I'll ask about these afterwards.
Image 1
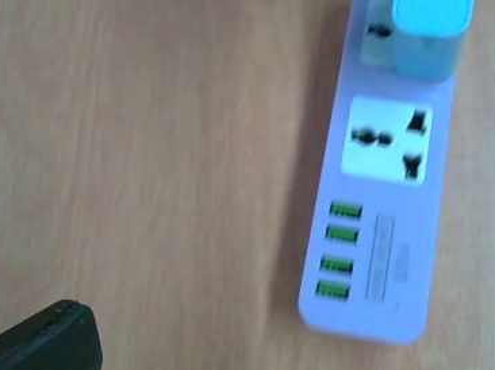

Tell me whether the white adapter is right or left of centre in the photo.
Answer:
right
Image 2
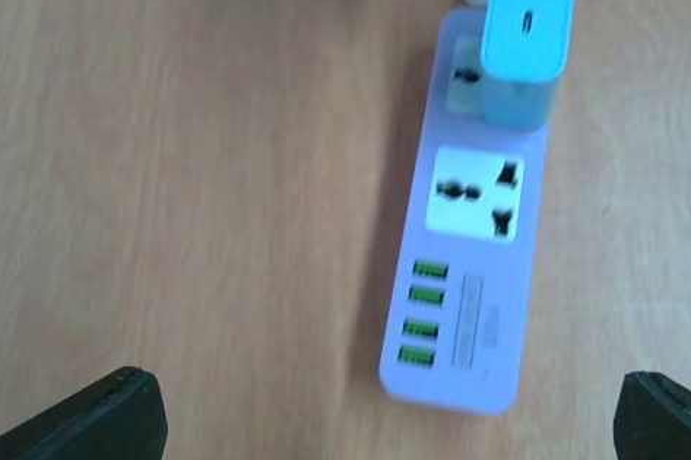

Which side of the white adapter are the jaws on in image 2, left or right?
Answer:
left
